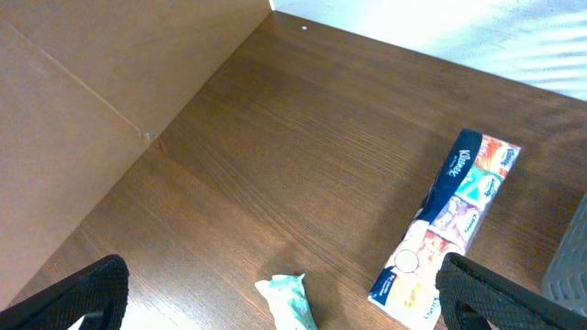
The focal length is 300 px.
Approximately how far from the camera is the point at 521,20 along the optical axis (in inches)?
16.11

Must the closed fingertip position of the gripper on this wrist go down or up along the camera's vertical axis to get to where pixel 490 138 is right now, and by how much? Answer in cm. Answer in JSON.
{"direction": "up", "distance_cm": 7.0}

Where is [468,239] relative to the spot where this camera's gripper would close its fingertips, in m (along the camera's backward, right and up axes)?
(-0.256, 0.208, -0.054)

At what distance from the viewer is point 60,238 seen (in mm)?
539

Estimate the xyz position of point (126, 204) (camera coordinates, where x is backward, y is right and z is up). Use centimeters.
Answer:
(-55.2, -31.3, -7.3)

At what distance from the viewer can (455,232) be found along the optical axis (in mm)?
352

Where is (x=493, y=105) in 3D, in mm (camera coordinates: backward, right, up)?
(-476, 323, 97)

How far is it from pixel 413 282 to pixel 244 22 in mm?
608

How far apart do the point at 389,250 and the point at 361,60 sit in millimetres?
361

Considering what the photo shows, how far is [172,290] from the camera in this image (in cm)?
46.0

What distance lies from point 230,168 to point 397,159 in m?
0.285

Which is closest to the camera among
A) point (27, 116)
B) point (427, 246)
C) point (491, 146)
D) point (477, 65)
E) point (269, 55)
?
point (427, 246)

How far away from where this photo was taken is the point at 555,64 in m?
0.429

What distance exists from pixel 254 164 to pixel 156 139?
0.231 metres

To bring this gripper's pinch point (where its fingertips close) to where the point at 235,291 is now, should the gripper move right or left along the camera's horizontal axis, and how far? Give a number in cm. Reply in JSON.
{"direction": "left", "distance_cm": 8.6}

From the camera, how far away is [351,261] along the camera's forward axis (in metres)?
0.420

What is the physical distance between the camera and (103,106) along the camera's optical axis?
0.494 metres

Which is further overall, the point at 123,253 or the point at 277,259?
the point at 123,253

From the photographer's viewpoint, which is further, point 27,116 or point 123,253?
point 123,253

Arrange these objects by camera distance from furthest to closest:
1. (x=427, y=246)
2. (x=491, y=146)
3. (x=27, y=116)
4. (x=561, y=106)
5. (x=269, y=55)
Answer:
(x=269, y=55), (x=561, y=106), (x=27, y=116), (x=491, y=146), (x=427, y=246)

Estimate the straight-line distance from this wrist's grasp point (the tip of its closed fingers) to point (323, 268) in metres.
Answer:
0.351

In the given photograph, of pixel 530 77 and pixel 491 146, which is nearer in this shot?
pixel 491 146

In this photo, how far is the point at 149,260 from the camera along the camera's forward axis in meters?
0.491

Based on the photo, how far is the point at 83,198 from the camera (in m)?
0.539

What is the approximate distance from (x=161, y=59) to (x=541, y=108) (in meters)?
0.639

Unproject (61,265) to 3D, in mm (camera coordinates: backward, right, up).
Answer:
(-524, -413, -177)

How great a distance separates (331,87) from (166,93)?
1.054ft
